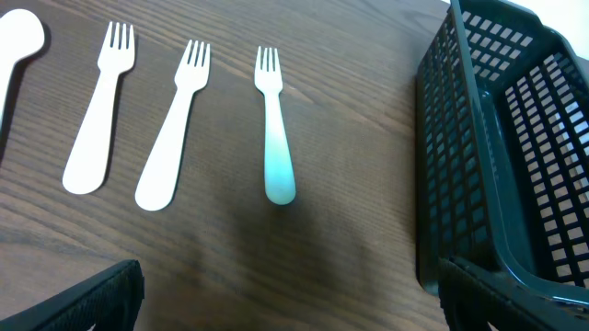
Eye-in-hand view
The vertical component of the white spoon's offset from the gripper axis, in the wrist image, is 6.7 cm up.
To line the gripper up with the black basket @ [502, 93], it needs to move 23.8 cm to the right.
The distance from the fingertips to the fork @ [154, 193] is 13.8 cm.
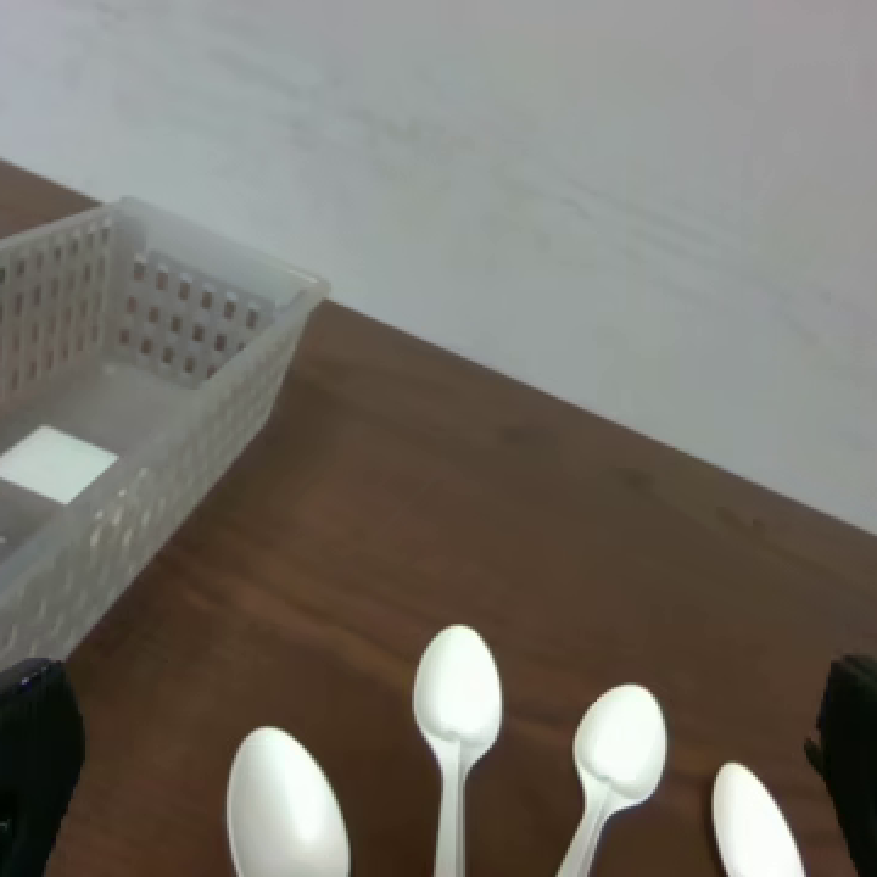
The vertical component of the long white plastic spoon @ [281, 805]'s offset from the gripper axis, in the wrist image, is 14.3 cm down.
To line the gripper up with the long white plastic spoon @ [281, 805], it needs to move 5.0 cm to the left.
